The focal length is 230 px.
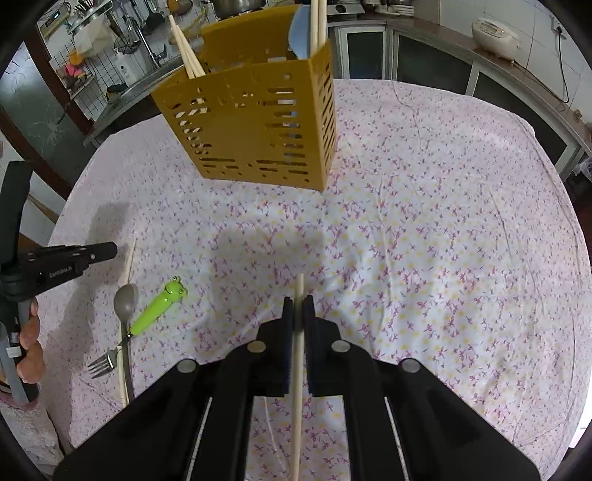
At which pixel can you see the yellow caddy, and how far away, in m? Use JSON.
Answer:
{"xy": [255, 130], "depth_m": 0.168}

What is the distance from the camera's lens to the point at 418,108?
0.255m

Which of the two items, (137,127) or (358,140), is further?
(137,127)

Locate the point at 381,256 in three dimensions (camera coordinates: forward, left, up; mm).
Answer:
(178, -70, -11)

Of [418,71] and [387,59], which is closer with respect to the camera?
[418,71]

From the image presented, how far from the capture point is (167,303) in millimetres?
181

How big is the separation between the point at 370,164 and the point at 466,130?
7.16 inches

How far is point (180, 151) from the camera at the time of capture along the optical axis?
28.8cm

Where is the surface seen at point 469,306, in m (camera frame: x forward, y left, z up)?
(0.144, -0.144, -0.053)

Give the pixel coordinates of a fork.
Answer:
(104,363)

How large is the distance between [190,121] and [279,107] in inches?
3.61

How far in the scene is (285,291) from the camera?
0.179 meters

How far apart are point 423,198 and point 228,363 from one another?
212mm

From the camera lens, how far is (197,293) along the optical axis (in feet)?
0.620

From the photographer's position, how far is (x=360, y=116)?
25.8 centimetres

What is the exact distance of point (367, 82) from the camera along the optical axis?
0.986 feet

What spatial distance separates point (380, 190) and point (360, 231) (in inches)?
2.01

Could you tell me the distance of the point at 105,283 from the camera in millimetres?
213

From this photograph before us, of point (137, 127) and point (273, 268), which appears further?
point (137, 127)
